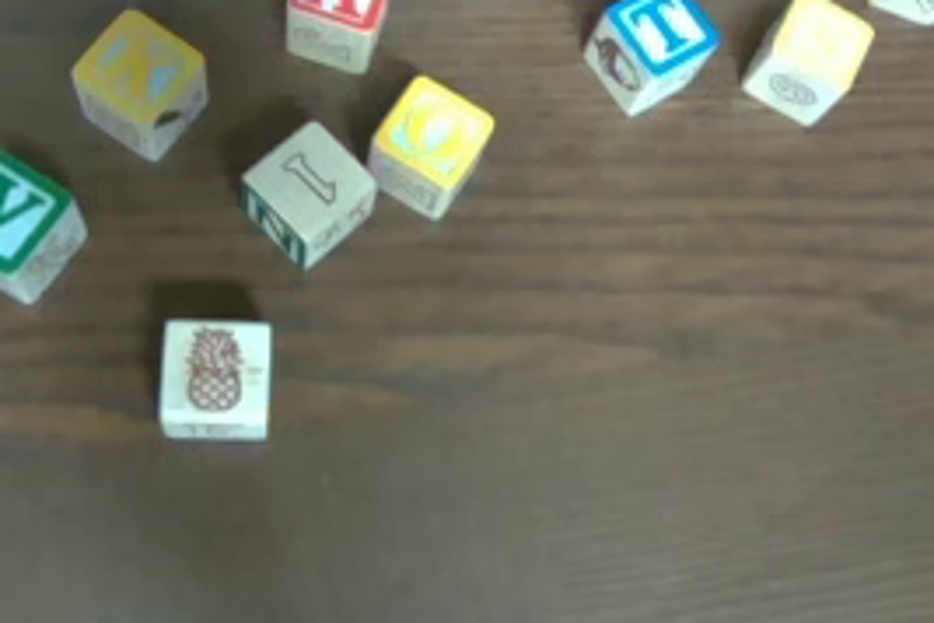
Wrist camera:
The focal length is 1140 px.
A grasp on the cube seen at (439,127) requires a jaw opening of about 3.1cm.
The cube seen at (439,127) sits 36.1cm from the camera.
